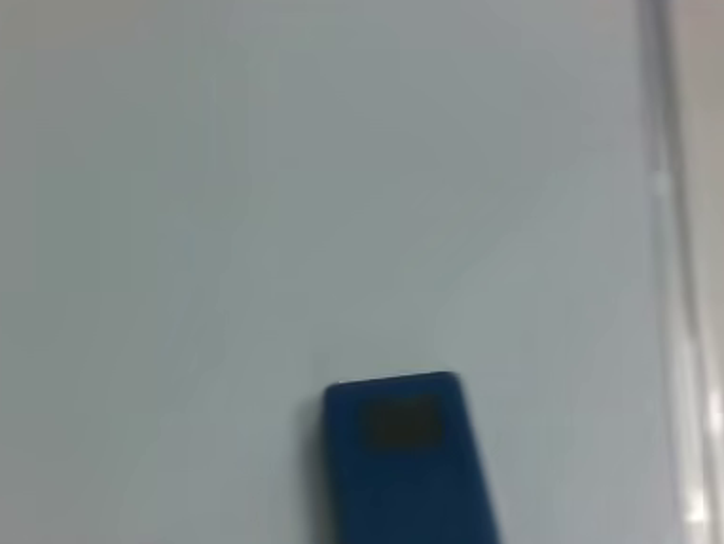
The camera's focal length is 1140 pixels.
camera depth of the point at <374, 285> (metres): 0.463
sensor-to-point at <190, 328> distance (metres): 0.449
dist the point at <351, 105> to the point at <569, 55> (metres): 0.107
the point at <446, 84> depth (from camera) (metres): 0.540
depth at the point at <122, 120> (metres): 0.518
